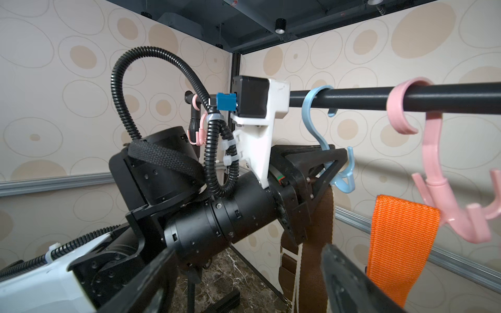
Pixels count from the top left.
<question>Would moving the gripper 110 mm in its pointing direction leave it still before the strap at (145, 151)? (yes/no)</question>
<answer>no</answer>
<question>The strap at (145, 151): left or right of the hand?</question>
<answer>Going by the photo, left.</answer>
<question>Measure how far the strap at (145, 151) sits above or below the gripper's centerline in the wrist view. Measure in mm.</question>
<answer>A correction of 29 mm up.</answer>
